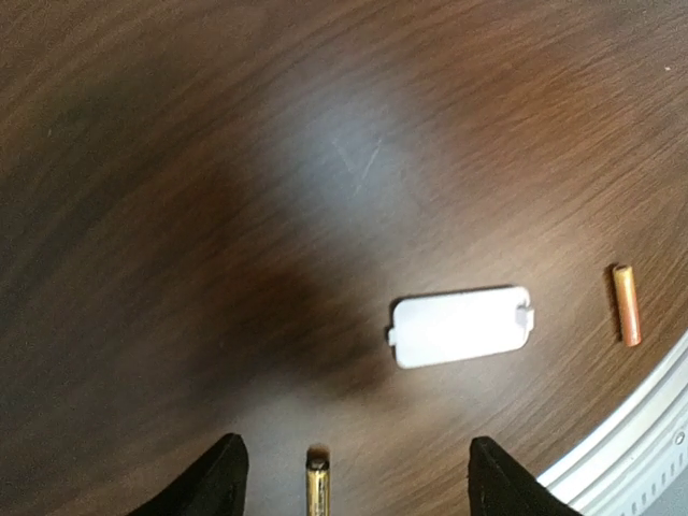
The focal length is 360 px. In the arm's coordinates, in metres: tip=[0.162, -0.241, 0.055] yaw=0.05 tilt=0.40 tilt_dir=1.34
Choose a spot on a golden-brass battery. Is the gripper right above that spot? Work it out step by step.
Golden-brass battery: pixel (625, 284)
Spot straight below the gripper: (342, 391)
Offset right in the picture ~ 0.140 m
Offset up in the picture ~ 0.043 m
Picture right, in the arm's axes = (cos(yaw), sin(yaw)) = (cos(0.05), sin(0.05)) = (0.999, 0.050)
Picture up, in the arm's axes = (-sin(yaw), cos(yaw)) = (-0.050, 0.999)
Move = offset right * picture right + offset up * picture up = 0.140 * (0.999, 0.050) + 0.043 * (-0.050, 0.999) = (0.138, 0.050) m
Target = tip + move = (0.162, -0.241) + (0.138, 0.050) = (0.300, -0.191) m
Distance to move = sqrt(0.138**2 + 0.050**2) = 0.147 m
Lined up (within 0.02 m)? 0.147 >= 0.02, so no
